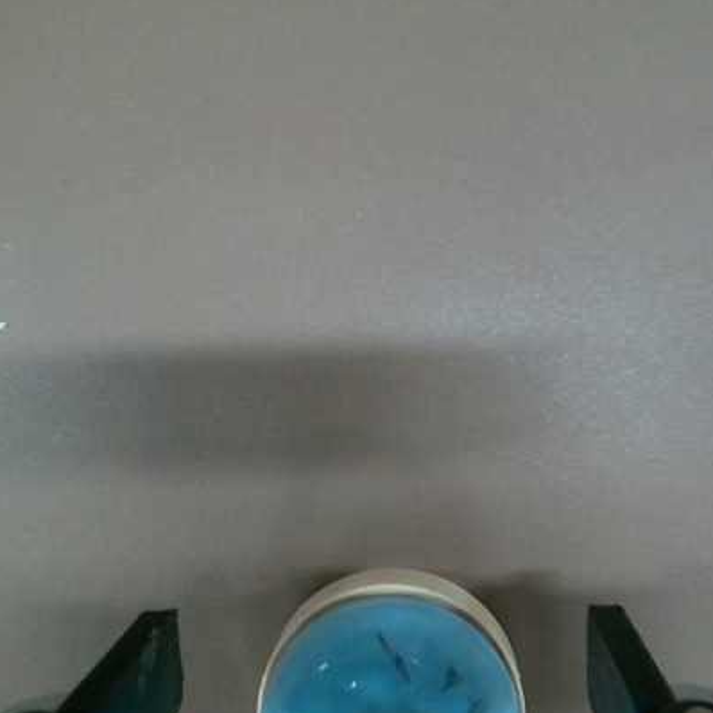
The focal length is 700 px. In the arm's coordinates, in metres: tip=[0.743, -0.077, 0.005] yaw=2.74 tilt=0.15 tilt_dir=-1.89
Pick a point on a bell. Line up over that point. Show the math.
Bell: pixel (391, 708)
Going straight down, the gripper lands at: (383, 620)
Offset right in the image ~ 0.004 m
Offset up in the image ~ -0.009 m
Image right, in the arm's axes = (cos(yaw), sin(yaw)) = (cos(2.74), sin(2.74)) = (-0.920, 0.391)
Image up, in the arm's axes = (-sin(yaw), cos(yaw)) = (-0.391, -0.920)
Move = offset right * image right + offset up * image up = 0.004 * (-0.920, 0.391) + (-0.009) * (-0.391, -0.920) = (0.000, 0.010) m
New position = tip + move = (0.743, -0.077) + (0.000, 0.010) = (0.743, -0.067) m
Length of the move = sqrt(0.000**2 + 0.010**2) = 0.010 m
Lined up already (within 0.02 m)? 0.010 < 0.02, so yes
